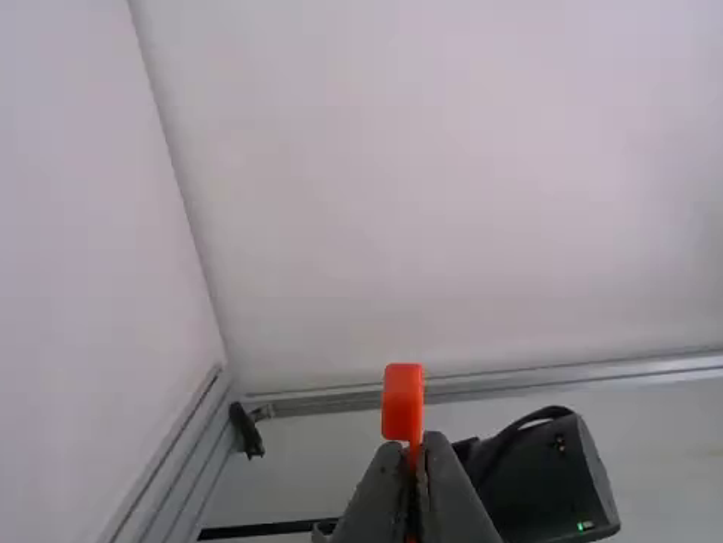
In this image, the depth of pixel 134,44 is roughly 878 millimetres.
Out of pixel 458,402 and pixel 562,38, closest to the camera is pixel 562,38.
The camera sees pixel 473,354 at a depth of 1023 millimetres.
The camera's distance to pixel 97,272 comes out to 735 millimetres.
The distance separating pixel 313,406 and pixel 134,44 is roughly 652 millimetres.
Looking through the camera, pixel 313,406 is about 1052 millimetres away.
The depth of pixel 248,482 is 1040 millimetres.
